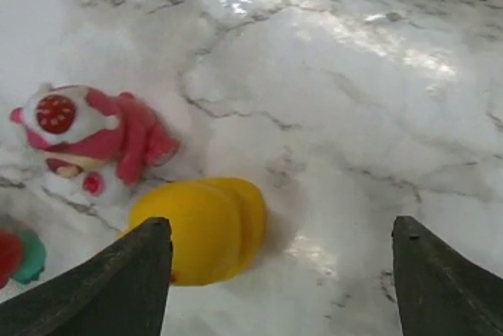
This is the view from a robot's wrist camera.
| lateral gap from the gripper to the yellow toy | Left by 0.026 m |
| the yellow toy depth along approach from fingertips | 0.024 m |
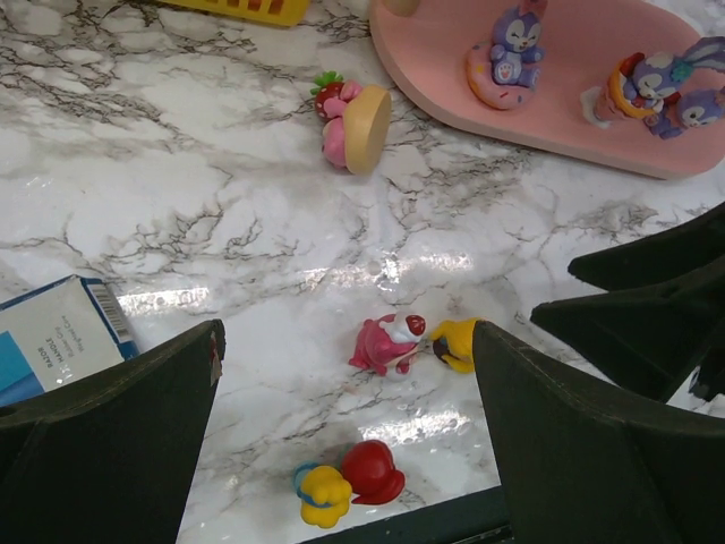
| lateral gap from the gripper to the pink toy | Right by 0.020 m |
| the pink toy depth along approach from fingertips | 0.061 m |
